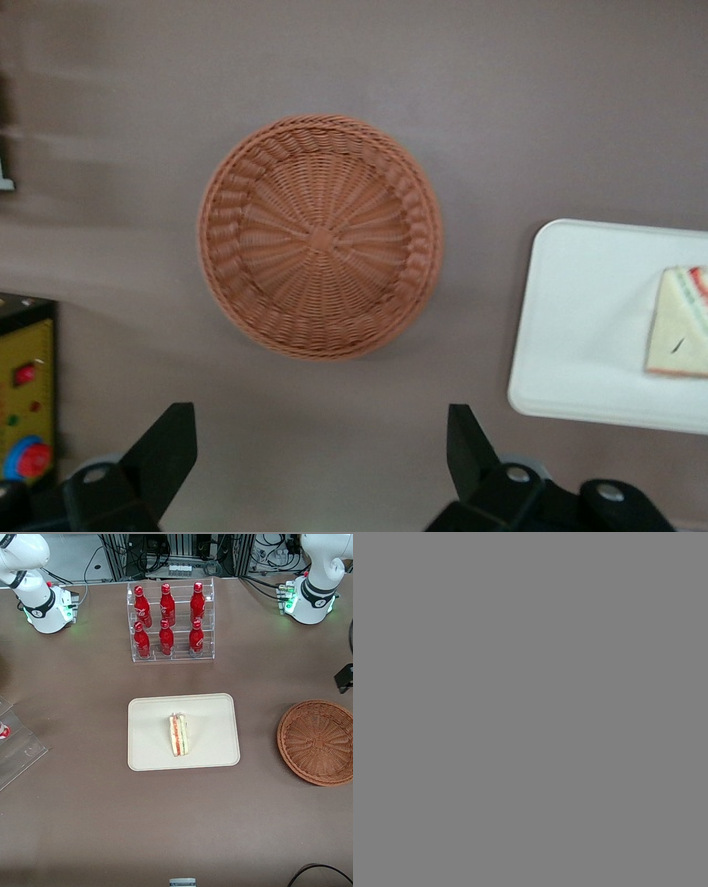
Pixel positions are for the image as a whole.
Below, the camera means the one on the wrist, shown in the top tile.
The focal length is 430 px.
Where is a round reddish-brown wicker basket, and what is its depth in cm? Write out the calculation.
Position in the image: (321, 235)
Edges: (198, 237), (441, 237)
Size in pixels = 441 - 198 = 243 px
Real size ≈ 29.1 cm
Depth = focal length × real size / size in pixels = 430 × 29.1 / 243 = 51.5 cm
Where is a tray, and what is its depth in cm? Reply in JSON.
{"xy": [575, 333], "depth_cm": 56.6}
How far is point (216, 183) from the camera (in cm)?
50.5
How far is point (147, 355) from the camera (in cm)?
60.7
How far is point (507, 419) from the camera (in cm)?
59.4
